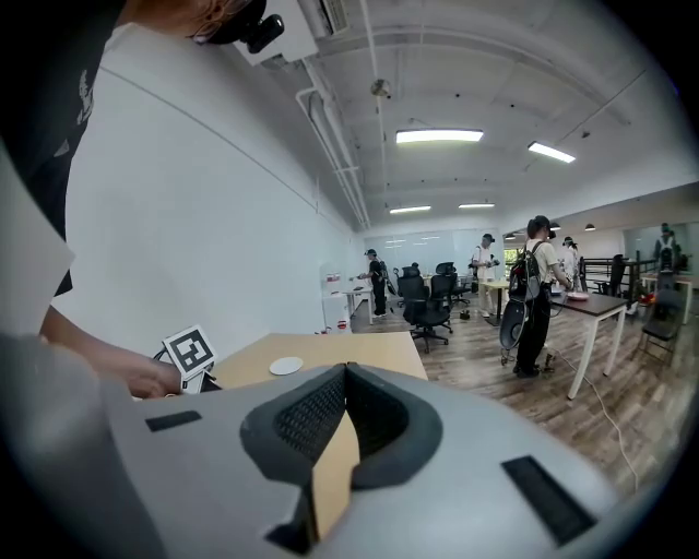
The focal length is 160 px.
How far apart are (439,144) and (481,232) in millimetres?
3419

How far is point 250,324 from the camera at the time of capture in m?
0.967

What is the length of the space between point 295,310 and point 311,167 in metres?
2.015

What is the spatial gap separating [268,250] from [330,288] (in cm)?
113.0

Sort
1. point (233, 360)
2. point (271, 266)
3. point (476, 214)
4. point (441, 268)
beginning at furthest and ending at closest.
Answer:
point (476, 214) > point (441, 268) > point (271, 266) > point (233, 360)

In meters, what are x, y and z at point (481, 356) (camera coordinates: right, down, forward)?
(1.568, 0.889, 1.551)

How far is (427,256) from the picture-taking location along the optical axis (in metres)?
4.908

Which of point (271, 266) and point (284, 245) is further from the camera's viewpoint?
point (284, 245)

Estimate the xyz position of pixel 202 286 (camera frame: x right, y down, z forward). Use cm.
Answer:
(-72.8, 2.5, 66.3)

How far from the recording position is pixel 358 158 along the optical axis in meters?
3.146

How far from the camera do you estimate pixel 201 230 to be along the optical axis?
2.146 ft

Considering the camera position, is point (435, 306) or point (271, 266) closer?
point (271, 266)

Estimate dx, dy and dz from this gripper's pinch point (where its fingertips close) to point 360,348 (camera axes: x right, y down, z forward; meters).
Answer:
(0.069, 0.293, 0.705)

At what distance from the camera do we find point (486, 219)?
4.395m

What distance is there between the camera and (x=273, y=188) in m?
1.267

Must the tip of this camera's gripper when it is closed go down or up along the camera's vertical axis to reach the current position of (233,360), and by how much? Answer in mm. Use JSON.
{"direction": "down", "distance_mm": 360}

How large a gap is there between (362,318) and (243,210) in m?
3.276

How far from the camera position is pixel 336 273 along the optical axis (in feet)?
7.196

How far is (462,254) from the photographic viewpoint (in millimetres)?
4746

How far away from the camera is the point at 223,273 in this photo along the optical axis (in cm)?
79.7

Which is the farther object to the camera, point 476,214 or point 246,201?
point 476,214

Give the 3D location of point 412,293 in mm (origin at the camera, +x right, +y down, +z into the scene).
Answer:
(895, 163, 2242)

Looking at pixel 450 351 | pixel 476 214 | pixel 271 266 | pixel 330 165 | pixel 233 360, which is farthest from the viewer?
pixel 476 214

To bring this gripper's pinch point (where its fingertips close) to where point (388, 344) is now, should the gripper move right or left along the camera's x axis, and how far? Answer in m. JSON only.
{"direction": "right", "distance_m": 0.215}

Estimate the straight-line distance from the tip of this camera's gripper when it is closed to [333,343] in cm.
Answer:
86.2

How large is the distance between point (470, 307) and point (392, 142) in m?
3.979

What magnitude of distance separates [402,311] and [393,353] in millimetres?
3399
